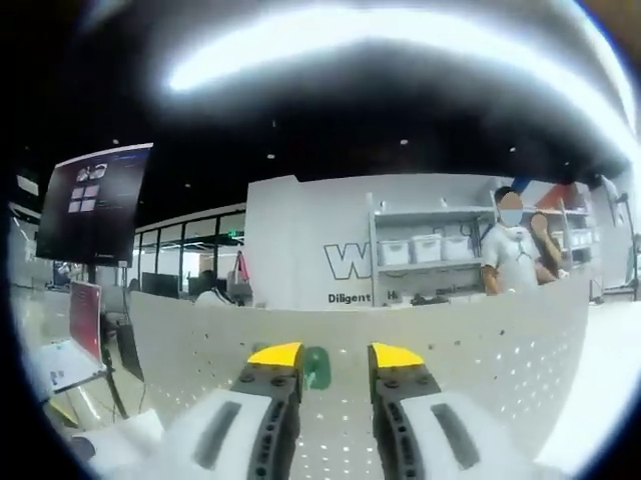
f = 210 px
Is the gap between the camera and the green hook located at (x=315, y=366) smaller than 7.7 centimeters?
no
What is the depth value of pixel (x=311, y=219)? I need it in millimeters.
Roughly 2858 millimeters.
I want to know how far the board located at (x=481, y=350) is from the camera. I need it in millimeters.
About 145 millimeters from the camera.
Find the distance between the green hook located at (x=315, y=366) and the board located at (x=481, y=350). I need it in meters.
Somewhere around 0.157 meters.
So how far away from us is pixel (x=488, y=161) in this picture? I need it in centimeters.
Close to 242.0 centimeters.
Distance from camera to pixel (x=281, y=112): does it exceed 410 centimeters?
no
